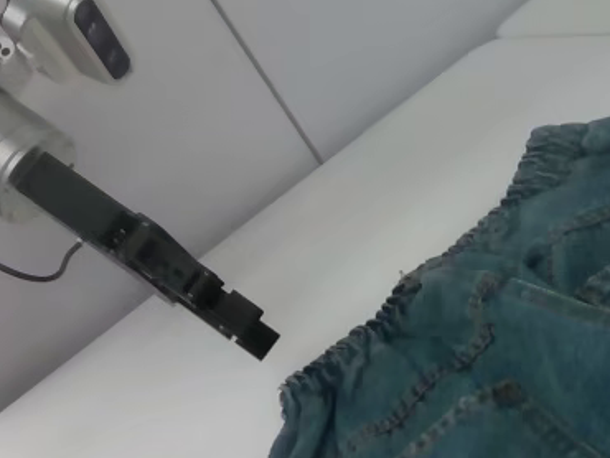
Compare the depth of the point at (322,272) and the point at (375,434). Which is farther?
1. the point at (375,434)
2. the point at (322,272)
2
distance from camera to the point at (178,88)?
1. 57 cm
2. 87 cm
2
Which of the point at (546,450) and the point at (262,154) is the camera farther from?
1. the point at (262,154)
2. the point at (546,450)
1
